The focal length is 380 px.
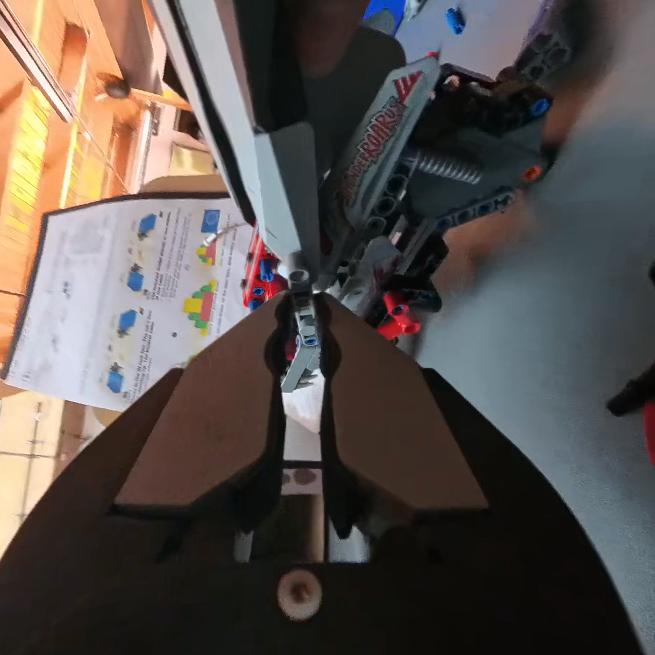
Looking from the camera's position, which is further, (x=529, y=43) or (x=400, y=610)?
(x=529, y=43)

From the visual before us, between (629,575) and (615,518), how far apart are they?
13 mm

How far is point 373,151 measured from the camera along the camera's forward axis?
0.11m

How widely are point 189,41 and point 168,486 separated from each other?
126mm

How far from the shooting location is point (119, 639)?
4.4 centimetres

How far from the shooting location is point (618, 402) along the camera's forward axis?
0.10 m

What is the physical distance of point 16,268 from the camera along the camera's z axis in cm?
442.0

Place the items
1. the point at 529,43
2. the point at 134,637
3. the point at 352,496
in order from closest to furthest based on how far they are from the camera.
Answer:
1. the point at 134,637
2. the point at 352,496
3. the point at 529,43

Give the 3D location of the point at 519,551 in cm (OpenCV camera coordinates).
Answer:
(2.9, 3.5, 6.0)

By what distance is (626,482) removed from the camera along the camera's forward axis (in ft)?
0.33

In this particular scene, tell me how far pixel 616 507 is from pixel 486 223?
116 mm

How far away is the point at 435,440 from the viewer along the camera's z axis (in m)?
0.08

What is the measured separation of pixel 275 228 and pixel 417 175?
0.05 m

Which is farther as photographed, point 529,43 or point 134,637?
point 529,43

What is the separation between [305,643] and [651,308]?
0.364 ft

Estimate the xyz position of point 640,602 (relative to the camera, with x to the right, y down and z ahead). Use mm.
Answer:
(73, 64, 93)

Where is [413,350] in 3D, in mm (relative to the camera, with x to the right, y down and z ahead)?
(47, 13, 216)

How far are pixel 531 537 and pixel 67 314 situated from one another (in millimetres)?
620

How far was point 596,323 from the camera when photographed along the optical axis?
0.12 metres

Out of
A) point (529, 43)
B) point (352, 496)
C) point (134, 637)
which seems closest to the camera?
point (134, 637)

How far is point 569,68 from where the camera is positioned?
14.1 centimetres

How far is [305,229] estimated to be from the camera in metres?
0.12
